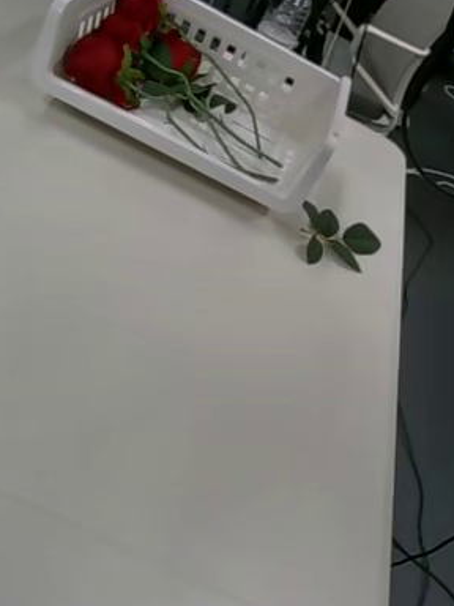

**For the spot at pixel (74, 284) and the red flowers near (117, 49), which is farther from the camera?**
The red flowers near (117, 49)

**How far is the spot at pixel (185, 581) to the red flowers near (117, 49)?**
Approximately 613 mm

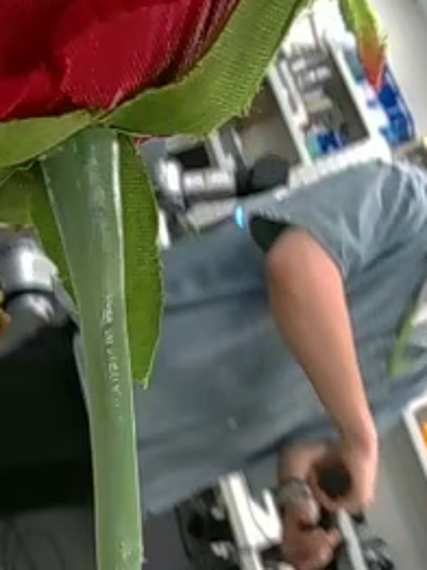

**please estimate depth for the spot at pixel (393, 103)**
Approximately 6626 mm

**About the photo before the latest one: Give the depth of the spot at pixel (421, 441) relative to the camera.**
Approximately 1742 mm

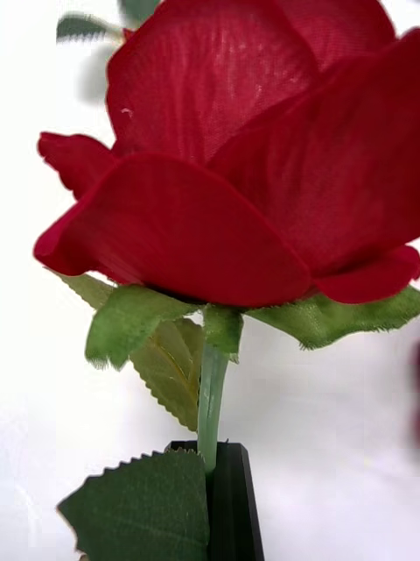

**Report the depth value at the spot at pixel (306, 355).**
Approximately 183 mm

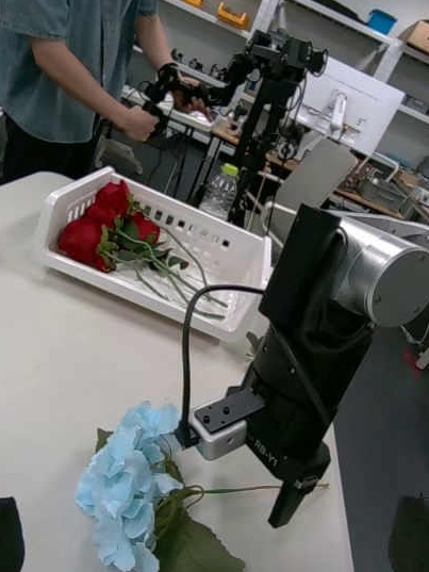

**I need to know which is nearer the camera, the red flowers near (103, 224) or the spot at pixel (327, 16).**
The red flowers near (103, 224)

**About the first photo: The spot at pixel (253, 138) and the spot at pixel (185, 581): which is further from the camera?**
The spot at pixel (253, 138)

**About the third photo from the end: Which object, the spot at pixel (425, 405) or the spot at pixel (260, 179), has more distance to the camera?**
The spot at pixel (425, 405)

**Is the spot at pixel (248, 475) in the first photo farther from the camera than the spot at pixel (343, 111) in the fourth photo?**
No

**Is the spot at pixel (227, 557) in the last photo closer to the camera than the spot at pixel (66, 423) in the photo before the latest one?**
No

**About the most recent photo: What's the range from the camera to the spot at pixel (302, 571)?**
Approximately 407 mm

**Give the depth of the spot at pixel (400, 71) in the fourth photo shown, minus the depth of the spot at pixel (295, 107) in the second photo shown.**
-1794 mm

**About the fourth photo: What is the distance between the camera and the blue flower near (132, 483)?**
Approximately 327 mm

